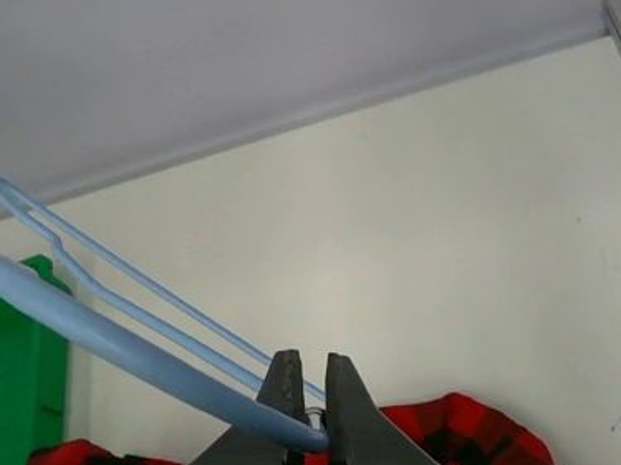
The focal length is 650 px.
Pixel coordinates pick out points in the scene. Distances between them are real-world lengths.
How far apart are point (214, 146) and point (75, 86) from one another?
0.586 ft

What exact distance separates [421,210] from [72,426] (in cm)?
44.4

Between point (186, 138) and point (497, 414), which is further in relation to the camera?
point (186, 138)

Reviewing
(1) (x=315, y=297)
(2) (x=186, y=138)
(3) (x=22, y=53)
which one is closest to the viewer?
(1) (x=315, y=297)

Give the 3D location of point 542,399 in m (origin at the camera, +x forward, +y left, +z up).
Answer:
(0.532, -0.196, -0.141)

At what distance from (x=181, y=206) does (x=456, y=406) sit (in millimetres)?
431

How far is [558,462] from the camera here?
50.2 centimetres

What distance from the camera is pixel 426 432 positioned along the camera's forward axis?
20.73 inches

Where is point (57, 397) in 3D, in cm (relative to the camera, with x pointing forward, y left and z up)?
(70.1, 27.8, -18.2)

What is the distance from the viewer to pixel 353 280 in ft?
2.174

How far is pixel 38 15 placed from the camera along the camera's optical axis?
68.4cm

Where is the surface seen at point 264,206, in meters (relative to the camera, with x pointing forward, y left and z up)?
(0.759, 0.053, 0.030)

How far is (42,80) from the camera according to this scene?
0.758m

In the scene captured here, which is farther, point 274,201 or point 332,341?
point 274,201

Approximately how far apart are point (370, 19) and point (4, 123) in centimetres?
46.1

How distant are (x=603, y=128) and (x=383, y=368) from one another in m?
0.324

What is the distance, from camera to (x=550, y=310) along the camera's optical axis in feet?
1.868

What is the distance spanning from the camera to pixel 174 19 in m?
0.695

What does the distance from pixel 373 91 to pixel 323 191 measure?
0.470 feet

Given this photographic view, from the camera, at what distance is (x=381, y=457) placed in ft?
0.280

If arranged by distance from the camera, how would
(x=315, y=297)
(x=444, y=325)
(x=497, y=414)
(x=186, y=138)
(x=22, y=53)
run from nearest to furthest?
1. (x=497, y=414)
2. (x=444, y=325)
3. (x=315, y=297)
4. (x=22, y=53)
5. (x=186, y=138)

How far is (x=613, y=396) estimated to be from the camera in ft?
1.682

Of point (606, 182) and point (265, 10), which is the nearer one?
point (606, 182)
